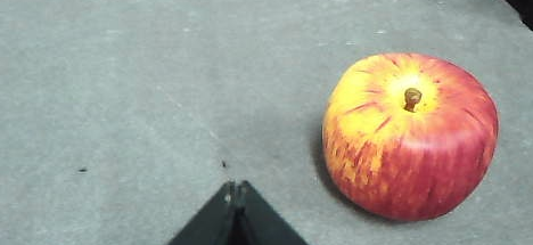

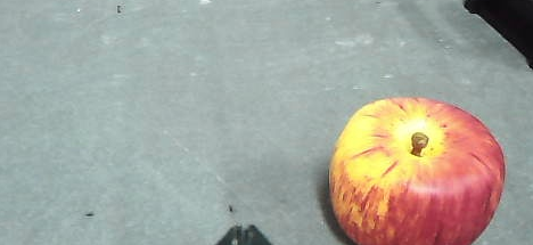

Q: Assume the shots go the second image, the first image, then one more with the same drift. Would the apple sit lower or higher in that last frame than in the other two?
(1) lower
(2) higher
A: 2
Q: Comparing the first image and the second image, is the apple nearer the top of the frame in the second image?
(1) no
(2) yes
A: 1
